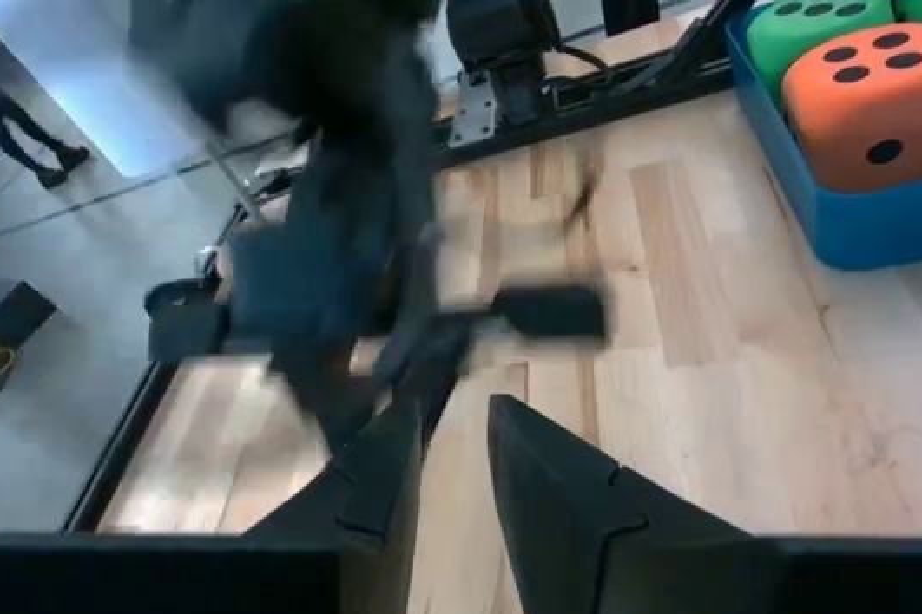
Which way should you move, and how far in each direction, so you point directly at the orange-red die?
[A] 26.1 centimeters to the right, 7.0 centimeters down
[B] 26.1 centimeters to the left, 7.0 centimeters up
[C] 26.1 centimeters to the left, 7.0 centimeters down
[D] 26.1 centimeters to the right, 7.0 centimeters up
[D]
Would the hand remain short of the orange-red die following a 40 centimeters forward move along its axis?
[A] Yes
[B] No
[B]
